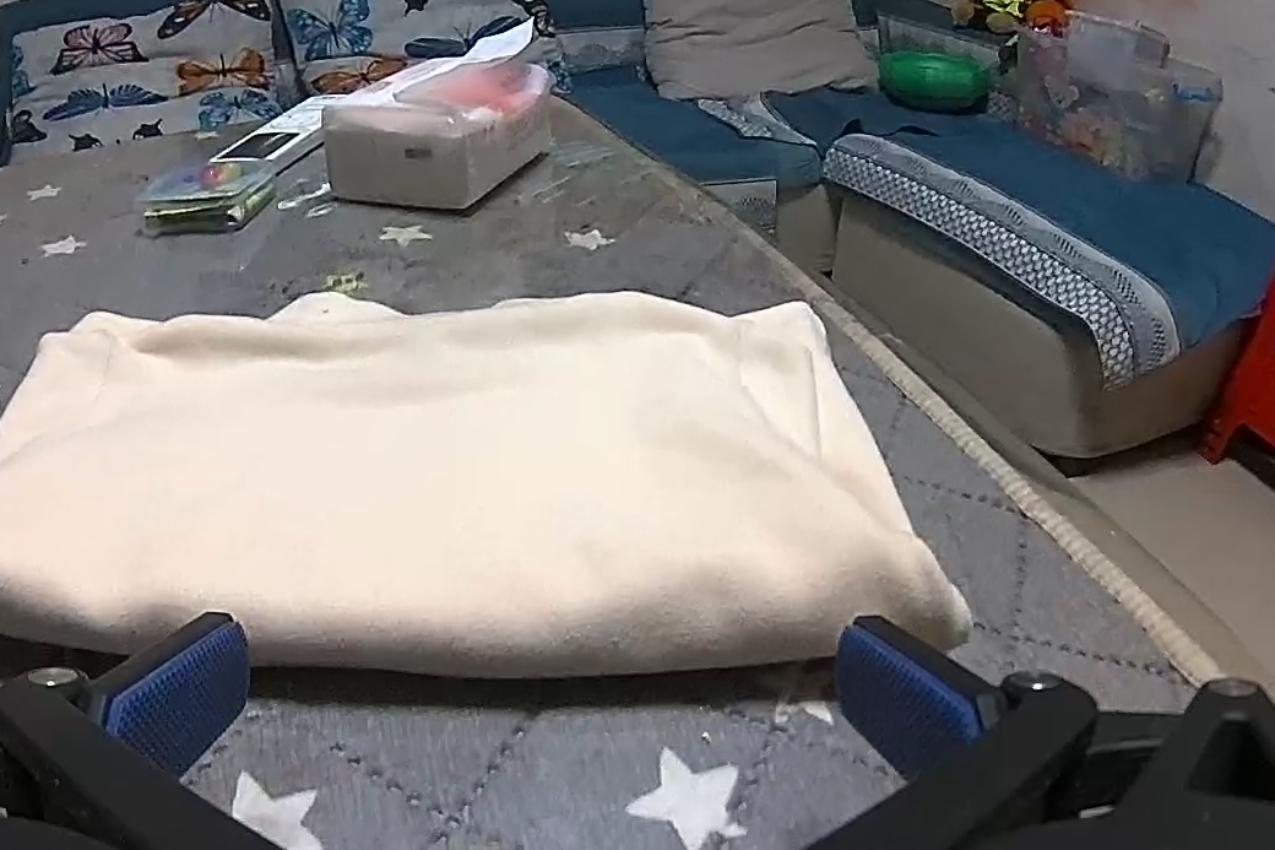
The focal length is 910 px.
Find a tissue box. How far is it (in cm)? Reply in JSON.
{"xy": [435, 147], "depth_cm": 44.3}
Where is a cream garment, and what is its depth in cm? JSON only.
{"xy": [592, 485], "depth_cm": 22.2}
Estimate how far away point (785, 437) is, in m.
0.23
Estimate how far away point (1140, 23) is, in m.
1.61
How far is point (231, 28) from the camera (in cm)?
179.6
